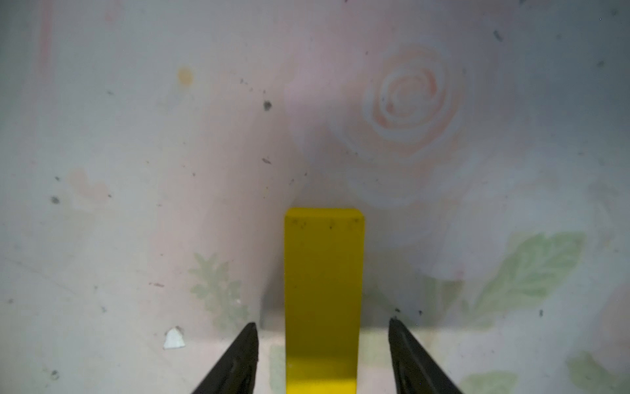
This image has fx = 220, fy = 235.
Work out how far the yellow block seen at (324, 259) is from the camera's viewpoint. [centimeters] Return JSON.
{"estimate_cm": 8.3}
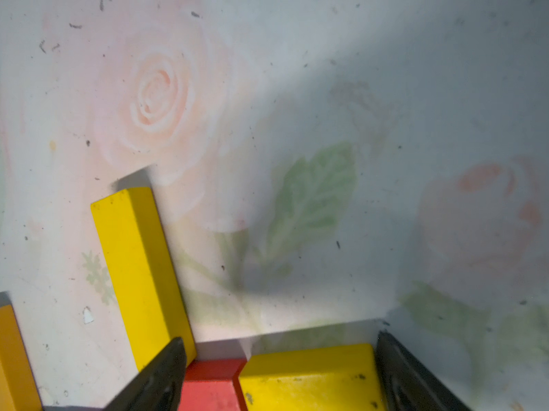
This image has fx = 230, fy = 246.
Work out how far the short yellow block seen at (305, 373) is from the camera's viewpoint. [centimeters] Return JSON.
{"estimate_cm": 9.1}
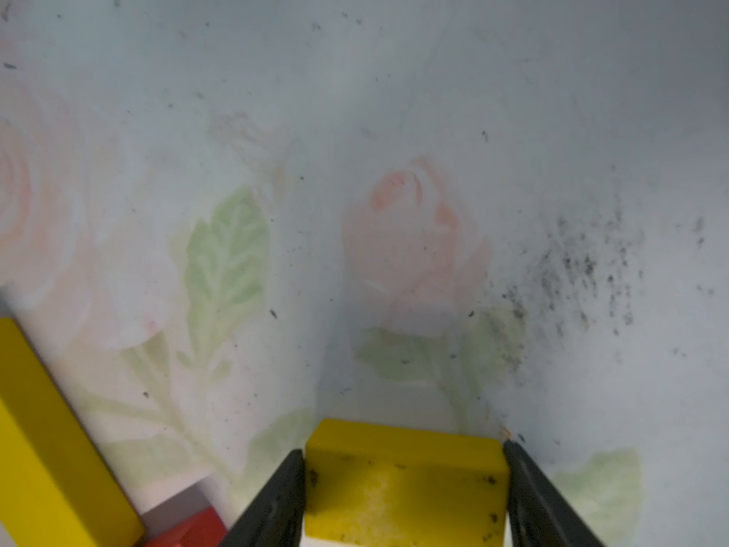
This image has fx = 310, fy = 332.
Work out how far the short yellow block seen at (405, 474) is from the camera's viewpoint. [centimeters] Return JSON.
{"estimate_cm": 8.1}
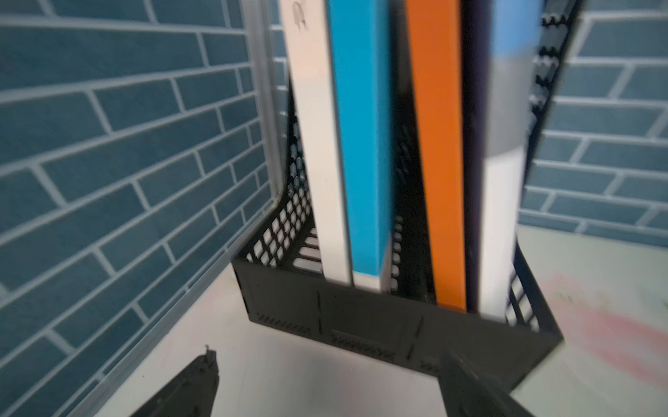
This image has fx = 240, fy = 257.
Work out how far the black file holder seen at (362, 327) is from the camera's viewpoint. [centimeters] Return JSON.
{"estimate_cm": 20.0}
